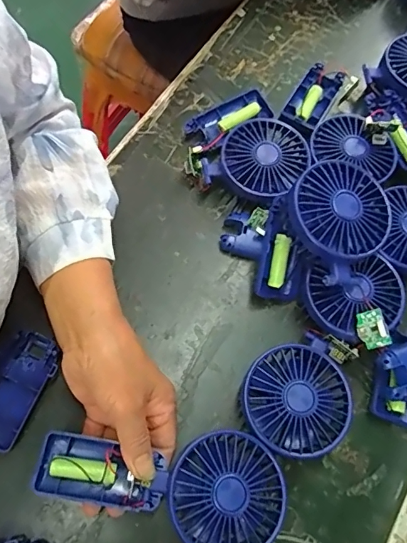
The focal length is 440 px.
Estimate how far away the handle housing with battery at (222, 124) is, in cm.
48.9
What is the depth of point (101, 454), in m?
0.322
